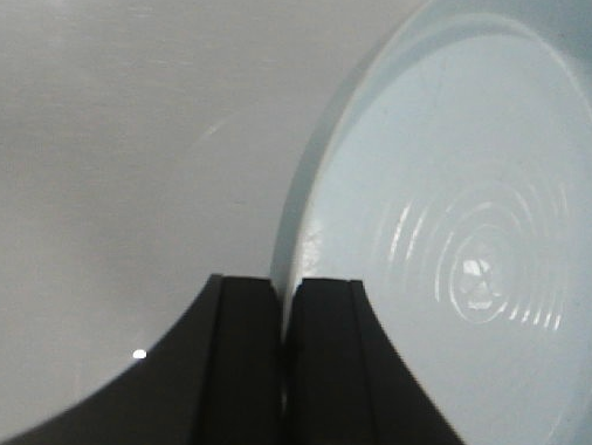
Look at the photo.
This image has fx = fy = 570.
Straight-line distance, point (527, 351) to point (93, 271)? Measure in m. approx. 0.155 m
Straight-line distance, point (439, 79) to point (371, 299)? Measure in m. approx. 0.063 m
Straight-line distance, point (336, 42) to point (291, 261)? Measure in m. approx. 0.138 m
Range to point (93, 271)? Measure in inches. approx. 8.4 in
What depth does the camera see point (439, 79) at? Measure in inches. approx. 6.2 in
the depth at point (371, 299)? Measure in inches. approx. 6.0 in
